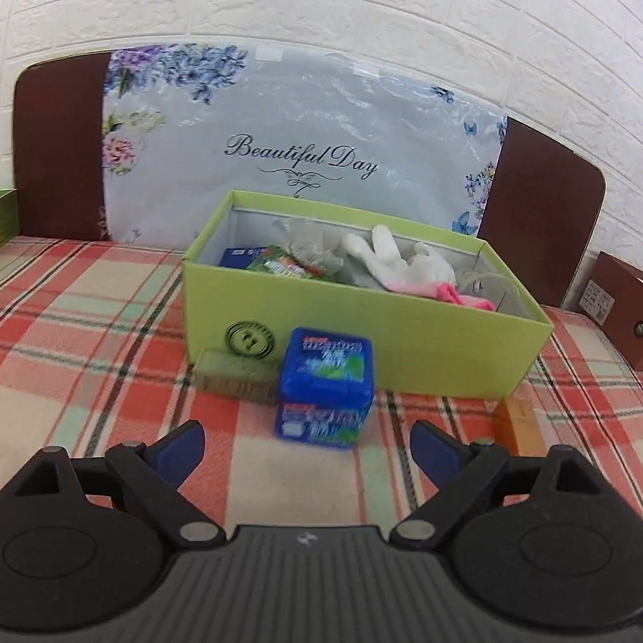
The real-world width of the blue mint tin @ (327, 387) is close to 2.1 in.
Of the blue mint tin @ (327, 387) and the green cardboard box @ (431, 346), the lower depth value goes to the blue mint tin.
